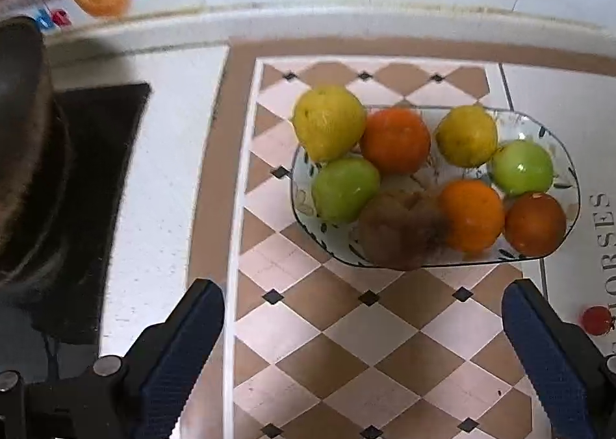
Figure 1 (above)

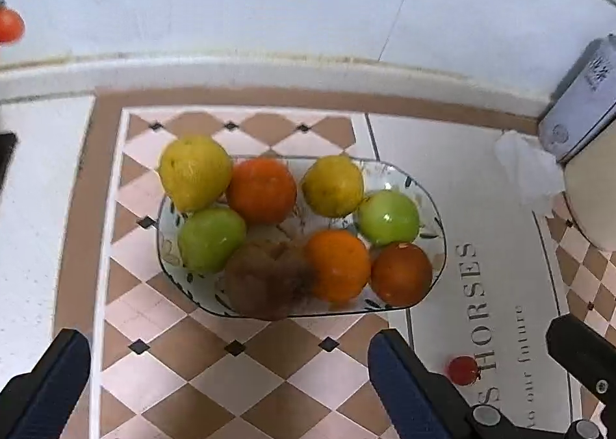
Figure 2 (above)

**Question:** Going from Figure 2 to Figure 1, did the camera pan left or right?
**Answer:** left

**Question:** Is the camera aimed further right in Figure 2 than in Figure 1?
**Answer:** yes

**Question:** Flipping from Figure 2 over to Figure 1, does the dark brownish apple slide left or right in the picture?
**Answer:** right

